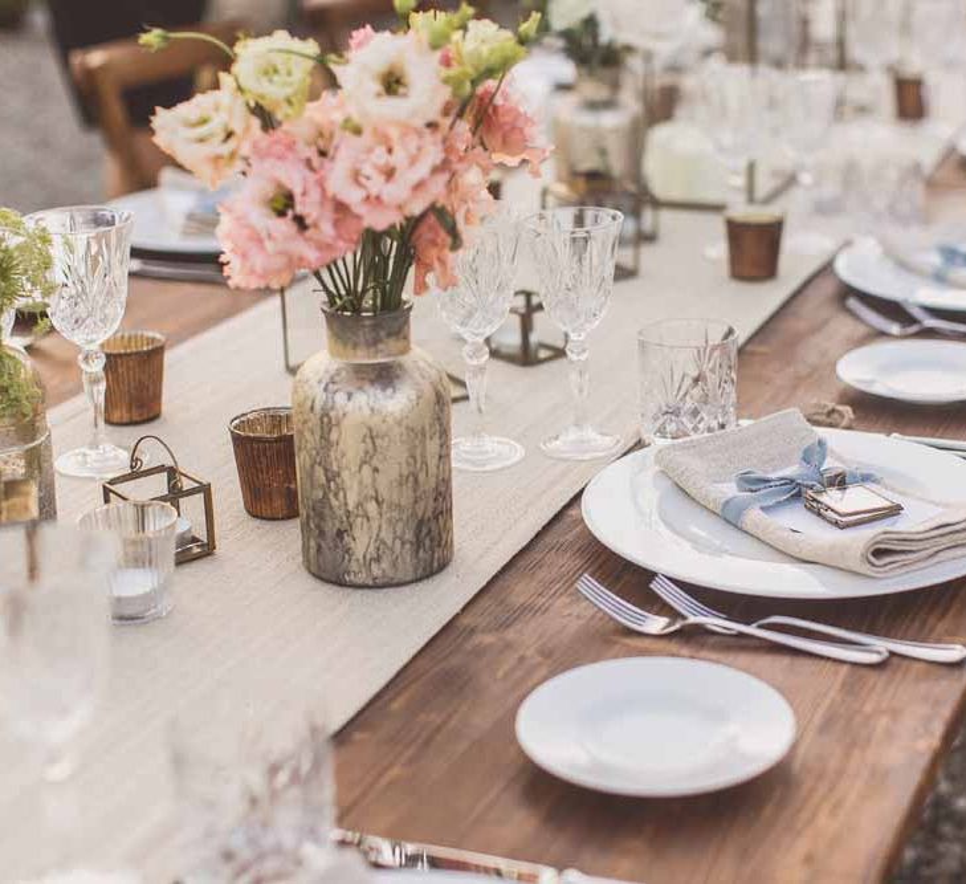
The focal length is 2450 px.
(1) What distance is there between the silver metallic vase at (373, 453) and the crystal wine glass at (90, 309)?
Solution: About 0.9 feet, straight-line.
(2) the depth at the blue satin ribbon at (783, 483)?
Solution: About 4.9 feet from the camera.
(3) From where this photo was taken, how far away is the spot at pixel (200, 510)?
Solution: Roughly 5.1 feet.
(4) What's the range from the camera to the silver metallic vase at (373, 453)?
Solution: 4.7 feet from the camera.
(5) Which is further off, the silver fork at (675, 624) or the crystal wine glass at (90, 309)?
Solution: The crystal wine glass is the farther one.
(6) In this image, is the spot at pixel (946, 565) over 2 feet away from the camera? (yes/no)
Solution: yes
